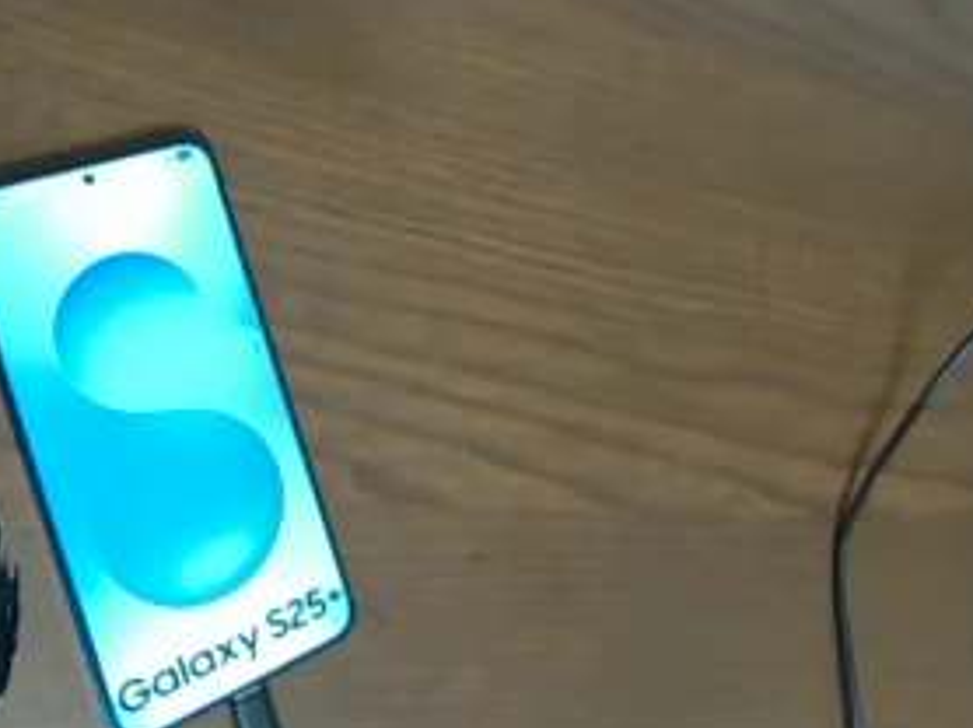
Is the phone too wide for the robot's fingers, which open to 4 cm?

yep

For horizontal centring in the photo, must the phone travel left or right?

right

